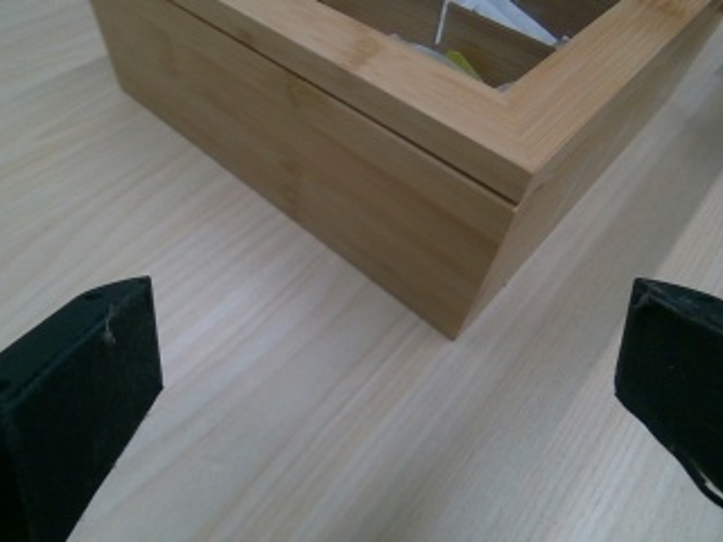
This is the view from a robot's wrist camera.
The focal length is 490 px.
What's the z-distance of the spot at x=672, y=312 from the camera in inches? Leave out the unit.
3.1
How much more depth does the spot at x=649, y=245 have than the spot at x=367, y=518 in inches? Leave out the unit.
3.0
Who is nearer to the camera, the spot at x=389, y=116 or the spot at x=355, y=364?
spot at x=389, y=116
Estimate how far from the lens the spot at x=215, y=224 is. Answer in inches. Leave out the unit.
8.5
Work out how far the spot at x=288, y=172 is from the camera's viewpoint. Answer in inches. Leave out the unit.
7.8
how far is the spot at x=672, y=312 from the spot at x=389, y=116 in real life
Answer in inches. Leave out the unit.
3.6
